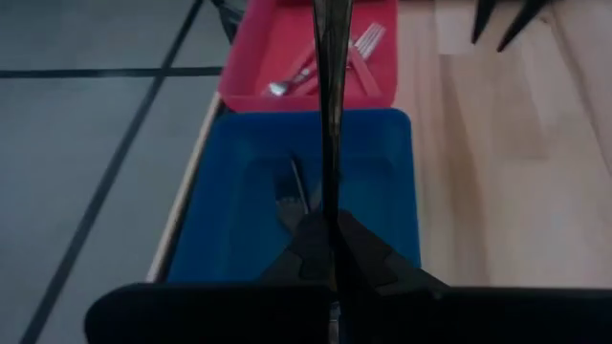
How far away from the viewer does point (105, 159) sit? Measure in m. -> It's 1.556 m away.
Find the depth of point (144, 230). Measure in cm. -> About 131.0 cm from the camera.
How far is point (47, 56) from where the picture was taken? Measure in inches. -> The camera is 84.6 in from point (47, 56).
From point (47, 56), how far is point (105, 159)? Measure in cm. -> Approximately 124.8 cm.
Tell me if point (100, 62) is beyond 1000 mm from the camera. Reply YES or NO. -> YES
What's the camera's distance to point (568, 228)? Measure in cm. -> Its depth is about 26.5 cm.
